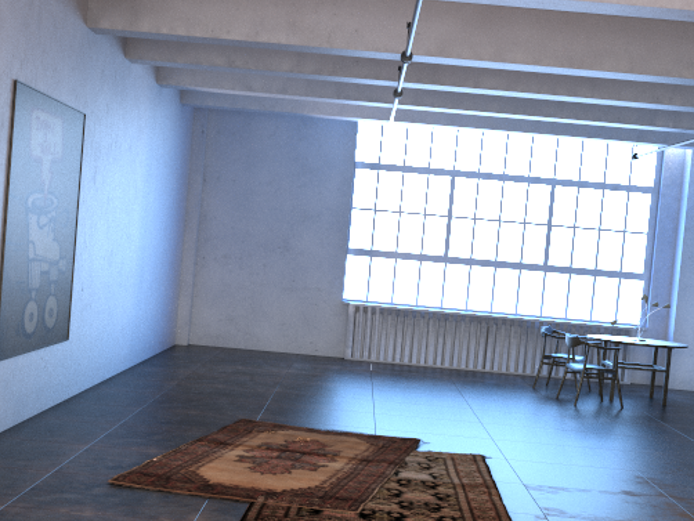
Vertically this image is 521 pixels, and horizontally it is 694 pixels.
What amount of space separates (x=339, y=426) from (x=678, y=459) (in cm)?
313

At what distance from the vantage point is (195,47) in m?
13.1

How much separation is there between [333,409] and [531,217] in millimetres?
7185

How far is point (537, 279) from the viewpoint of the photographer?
18727 mm

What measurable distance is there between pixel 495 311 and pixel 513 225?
134 cm

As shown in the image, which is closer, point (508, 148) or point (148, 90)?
point (148, 90)

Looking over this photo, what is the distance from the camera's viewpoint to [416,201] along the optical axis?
61.4ft

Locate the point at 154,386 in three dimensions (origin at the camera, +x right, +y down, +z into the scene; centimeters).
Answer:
(-208, 136, 1318)

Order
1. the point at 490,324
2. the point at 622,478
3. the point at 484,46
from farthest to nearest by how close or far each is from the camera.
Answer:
1. the point at 490,324
2. the point at 484,46
3. the point at 622,478

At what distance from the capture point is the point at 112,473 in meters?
8.26

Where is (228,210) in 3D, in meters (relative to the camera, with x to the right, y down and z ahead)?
(-1.80, -0.75, 18.66)

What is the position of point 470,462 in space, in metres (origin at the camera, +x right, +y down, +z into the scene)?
(1.00, 1.63, 9.79)

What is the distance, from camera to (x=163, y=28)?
37.0 ft

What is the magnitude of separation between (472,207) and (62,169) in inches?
359

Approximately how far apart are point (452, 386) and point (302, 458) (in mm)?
6749

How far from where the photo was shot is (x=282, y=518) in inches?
286

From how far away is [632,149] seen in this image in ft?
61.3

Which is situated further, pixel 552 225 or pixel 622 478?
pixel 552 225

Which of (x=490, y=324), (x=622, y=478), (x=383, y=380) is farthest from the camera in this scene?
(x=490, y=324)

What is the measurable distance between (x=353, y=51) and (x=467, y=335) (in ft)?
25.8

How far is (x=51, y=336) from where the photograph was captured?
35.5 ft

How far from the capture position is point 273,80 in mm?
15073
